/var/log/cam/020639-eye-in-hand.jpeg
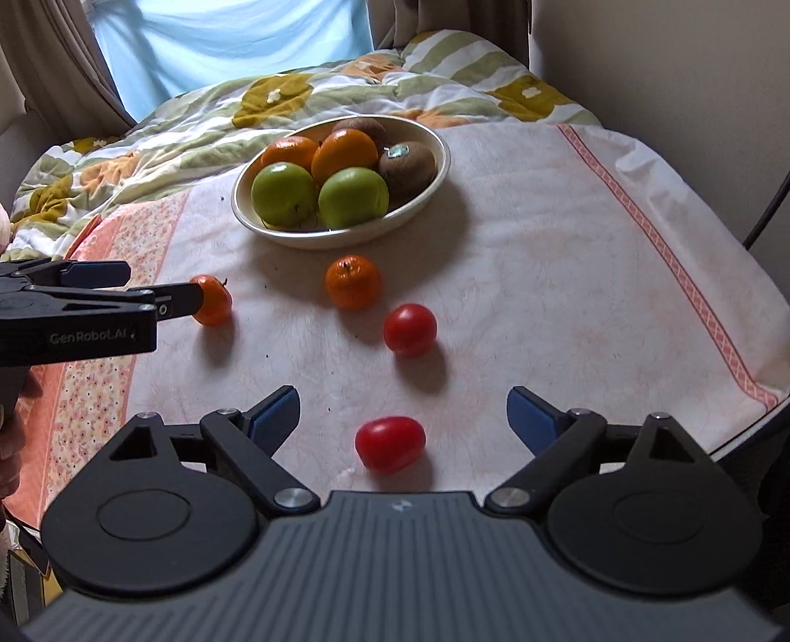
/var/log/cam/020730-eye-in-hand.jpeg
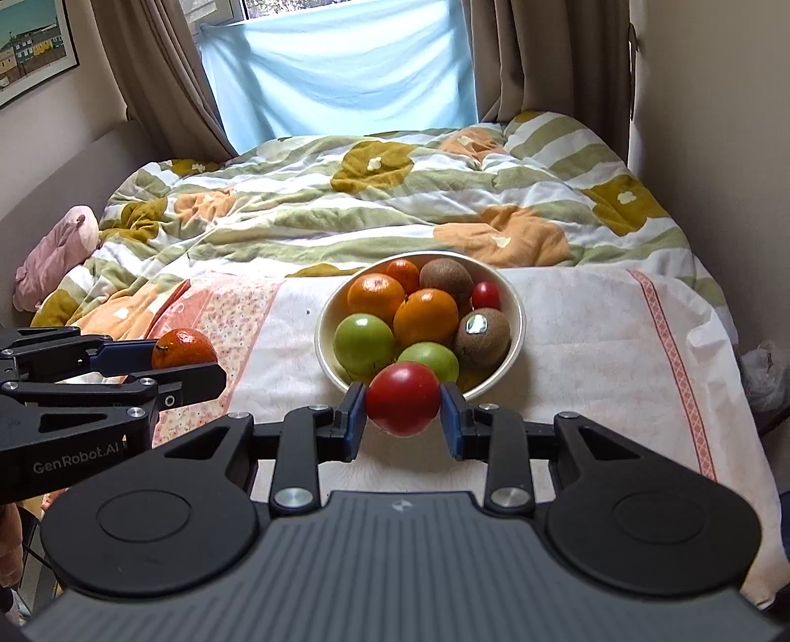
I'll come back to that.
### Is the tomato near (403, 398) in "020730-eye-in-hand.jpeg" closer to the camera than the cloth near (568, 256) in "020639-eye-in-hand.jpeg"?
Yes.

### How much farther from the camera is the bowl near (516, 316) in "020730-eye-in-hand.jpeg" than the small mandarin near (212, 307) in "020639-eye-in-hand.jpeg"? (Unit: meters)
0.095

